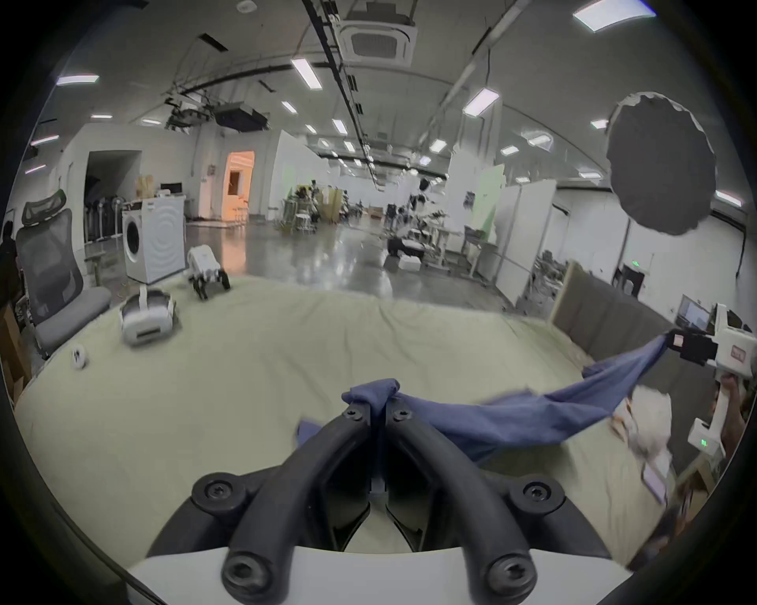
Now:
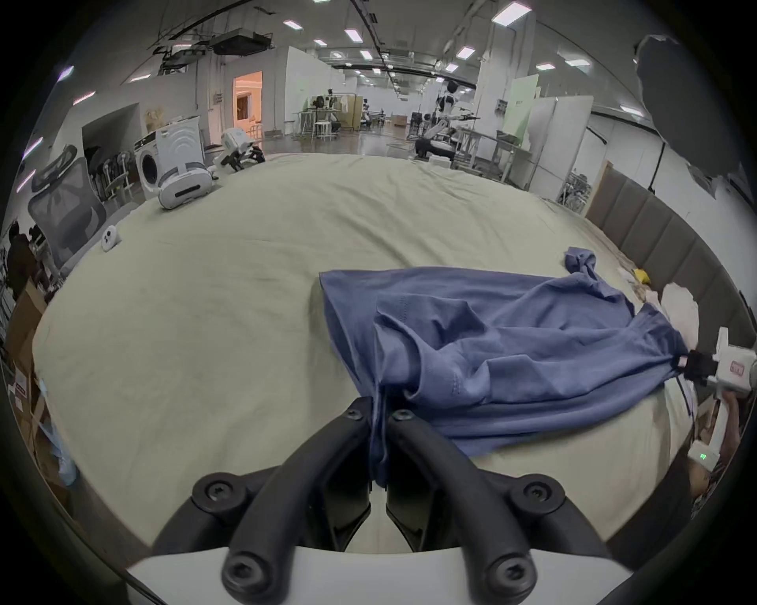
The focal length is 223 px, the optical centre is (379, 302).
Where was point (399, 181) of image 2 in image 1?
[355, 344]
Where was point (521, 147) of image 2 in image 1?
[488, 241]
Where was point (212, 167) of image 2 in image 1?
[180, 279]
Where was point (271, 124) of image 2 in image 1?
[256, 208]
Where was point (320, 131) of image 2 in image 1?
[300, 224]
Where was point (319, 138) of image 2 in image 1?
[299, 230]
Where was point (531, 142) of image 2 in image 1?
[497, 234]
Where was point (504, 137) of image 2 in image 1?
[471, 232]
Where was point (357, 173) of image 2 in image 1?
[314, 331]
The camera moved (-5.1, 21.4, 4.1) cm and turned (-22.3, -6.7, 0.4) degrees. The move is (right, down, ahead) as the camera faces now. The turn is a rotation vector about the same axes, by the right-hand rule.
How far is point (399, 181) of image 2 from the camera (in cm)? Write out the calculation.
In image 1: (355, 344)
Lens distortion: too large to triangulate
Depth ≈ 56.4 cm
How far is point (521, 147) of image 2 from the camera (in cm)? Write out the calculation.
In image 1: (488, 241)
Lens distortion: too large to triangulate
Depth ≈ 247.0 cm
